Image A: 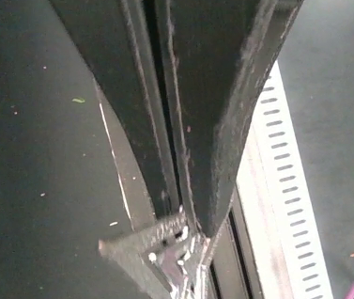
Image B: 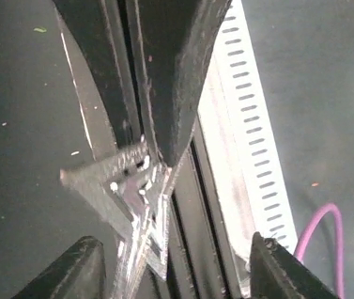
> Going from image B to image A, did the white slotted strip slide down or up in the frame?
Down
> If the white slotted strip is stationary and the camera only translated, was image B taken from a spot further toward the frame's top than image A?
No
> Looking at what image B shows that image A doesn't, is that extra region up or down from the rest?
Down
